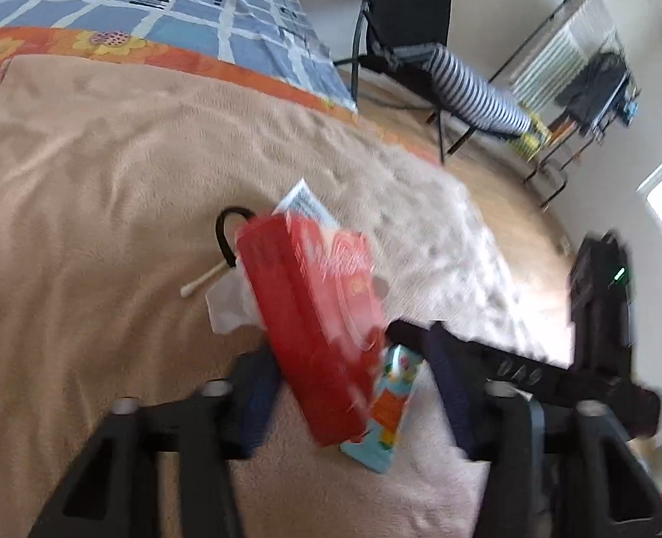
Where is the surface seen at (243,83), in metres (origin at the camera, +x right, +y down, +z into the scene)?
(-0.110, -0.219, 0.330)

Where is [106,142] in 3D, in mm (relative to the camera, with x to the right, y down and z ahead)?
(-156, -82, 168)

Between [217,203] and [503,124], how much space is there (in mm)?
1038

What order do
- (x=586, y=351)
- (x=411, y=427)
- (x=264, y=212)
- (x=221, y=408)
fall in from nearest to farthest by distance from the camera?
(x=221, y=408), (x=586, y=351), (x=411, y=427), (x=264, y=212)

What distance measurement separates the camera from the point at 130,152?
176 millimetres

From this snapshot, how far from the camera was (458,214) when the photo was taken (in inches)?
16.36

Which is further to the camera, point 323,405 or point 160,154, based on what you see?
point 160,154

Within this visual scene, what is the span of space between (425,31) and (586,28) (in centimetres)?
105.2

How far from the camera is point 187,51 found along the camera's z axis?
11.99 inches

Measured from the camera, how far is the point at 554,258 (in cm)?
174.5

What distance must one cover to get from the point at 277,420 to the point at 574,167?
9.953 ft

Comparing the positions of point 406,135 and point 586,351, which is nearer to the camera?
point 586,351

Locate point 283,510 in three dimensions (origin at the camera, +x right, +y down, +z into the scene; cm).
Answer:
(-2.6, 11.8, 12.3)

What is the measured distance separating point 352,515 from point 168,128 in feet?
0.922

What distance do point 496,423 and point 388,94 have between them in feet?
6.239

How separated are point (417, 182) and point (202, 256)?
0.301m

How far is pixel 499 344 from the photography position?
0.305m

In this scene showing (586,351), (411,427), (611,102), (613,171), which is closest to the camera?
(586,351)

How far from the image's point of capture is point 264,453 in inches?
5.41

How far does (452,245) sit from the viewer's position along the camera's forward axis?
35.0 cm

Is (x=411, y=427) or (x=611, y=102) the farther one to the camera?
(x=611, y=102)

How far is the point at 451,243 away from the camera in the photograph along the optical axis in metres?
0.352

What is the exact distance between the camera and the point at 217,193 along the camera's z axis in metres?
0.206
